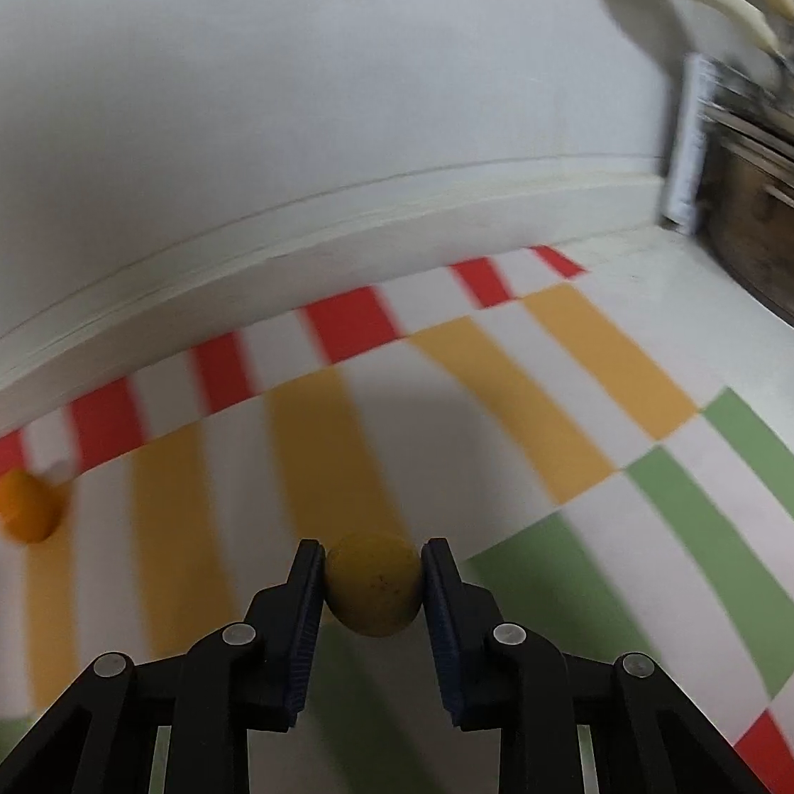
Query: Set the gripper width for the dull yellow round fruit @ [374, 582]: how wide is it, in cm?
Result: 2.4
